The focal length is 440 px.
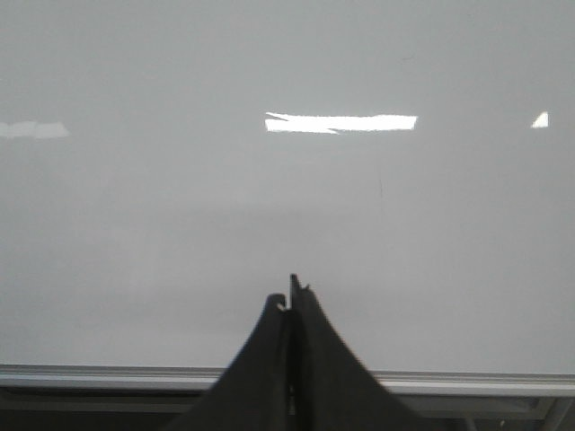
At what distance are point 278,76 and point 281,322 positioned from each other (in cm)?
27.3

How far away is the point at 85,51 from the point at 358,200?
241 mm

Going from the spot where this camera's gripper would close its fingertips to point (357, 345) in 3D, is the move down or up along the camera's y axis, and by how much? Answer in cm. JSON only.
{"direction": "down", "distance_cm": 7.9}

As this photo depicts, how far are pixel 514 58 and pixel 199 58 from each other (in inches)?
9.23

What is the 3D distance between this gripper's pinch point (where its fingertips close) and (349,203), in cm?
23.1

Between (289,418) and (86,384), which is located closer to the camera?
(289,418)

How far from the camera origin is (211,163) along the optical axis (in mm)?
345

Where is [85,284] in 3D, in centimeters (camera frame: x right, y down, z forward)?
(-16.0, 6.4, 36.0)

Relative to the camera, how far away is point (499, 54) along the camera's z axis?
1.077 feet

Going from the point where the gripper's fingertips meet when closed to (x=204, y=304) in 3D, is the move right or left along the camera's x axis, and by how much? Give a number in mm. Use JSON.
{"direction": "left", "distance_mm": 67}

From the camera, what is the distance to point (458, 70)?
0.331 meters

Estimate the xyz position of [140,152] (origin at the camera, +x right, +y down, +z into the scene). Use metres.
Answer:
(-0.113, -0.042, 0.348)

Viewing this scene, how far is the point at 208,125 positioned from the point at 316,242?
124 millimetres

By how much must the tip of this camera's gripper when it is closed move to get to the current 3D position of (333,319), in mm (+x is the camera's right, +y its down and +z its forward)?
(36, 58, 233)

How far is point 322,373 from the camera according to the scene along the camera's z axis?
7.6 centimetres

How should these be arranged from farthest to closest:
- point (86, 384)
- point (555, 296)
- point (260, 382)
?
point (86, 384)
point (555, 296)
point (260, 382)

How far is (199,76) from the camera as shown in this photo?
34.3 centimetres

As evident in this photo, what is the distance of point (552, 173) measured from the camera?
331mm

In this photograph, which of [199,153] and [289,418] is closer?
[289,418]

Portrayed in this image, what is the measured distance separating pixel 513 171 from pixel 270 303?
29.0cm

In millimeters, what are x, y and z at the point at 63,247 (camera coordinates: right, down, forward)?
(-177, 34, 357)

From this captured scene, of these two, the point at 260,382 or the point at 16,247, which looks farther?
the point at 16,247

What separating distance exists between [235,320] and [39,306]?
161mm

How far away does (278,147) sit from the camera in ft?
1.120

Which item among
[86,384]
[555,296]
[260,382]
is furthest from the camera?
[86,384]

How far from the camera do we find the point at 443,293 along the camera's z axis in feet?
1.124

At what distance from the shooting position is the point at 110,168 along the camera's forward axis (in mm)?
351
